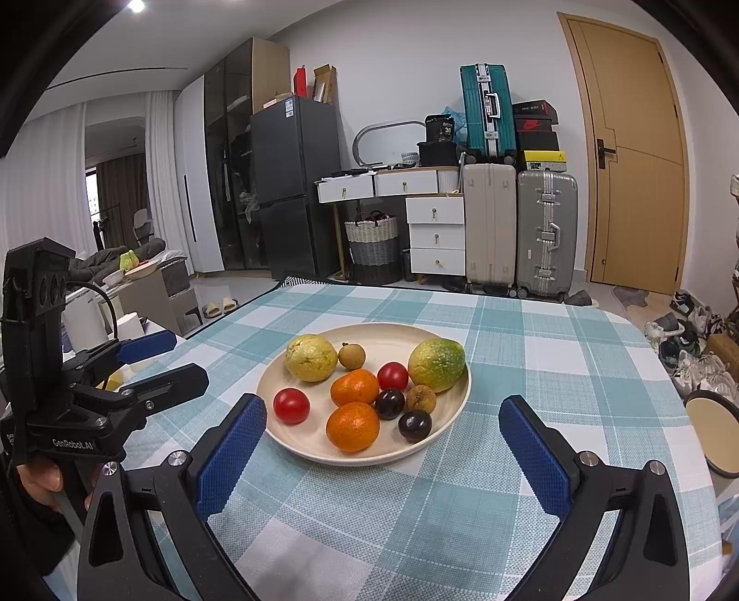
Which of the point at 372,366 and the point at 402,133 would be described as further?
the point at 402,133

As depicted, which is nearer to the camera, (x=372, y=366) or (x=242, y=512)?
(x=242, y=512)

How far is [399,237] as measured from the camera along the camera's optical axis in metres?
1.989

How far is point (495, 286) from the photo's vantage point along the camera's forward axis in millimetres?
1700

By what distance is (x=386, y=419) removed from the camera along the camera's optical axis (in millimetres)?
240

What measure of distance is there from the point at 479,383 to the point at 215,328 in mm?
445

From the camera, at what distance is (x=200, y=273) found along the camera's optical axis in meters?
3.040

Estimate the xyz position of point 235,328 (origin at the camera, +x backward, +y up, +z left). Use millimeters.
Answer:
(-445, -16, 256)

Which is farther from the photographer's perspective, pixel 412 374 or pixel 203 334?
pixel 203 334

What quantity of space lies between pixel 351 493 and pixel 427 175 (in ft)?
5.847

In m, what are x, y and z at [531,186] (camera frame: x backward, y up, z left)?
(-1.294, 0.742, -0.828)

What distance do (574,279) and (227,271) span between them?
3.380 metres

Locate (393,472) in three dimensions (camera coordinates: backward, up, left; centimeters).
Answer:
(-19.2, -11.6, -0.8)

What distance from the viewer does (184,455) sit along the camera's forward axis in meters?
0.061

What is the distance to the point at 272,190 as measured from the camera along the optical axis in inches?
77.00

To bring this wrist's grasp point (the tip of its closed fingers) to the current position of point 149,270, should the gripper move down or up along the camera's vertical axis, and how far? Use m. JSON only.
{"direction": "up", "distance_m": 0.262}

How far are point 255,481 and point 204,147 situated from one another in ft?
11.197

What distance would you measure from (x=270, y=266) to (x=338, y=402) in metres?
2.350

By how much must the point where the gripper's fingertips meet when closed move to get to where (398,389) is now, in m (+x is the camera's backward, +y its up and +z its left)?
(-0.125, -0.028, -0.013)

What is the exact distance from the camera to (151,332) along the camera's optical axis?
702 millimetres

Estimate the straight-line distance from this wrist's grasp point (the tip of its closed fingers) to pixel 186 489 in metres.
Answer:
0.095

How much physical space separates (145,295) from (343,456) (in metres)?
1.295

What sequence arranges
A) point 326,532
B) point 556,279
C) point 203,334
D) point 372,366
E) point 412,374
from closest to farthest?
point 326,532 → point 412,374 → point 372,366 → point 203,334 → point 556,279

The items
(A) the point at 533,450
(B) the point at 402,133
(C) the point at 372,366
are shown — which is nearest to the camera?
(A) the point at 533,450

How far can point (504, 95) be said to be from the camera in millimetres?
1244

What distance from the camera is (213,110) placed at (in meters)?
1.996

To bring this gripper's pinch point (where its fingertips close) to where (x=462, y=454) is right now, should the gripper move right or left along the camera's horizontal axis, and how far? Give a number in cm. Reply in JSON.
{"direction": "right", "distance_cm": 6.2}
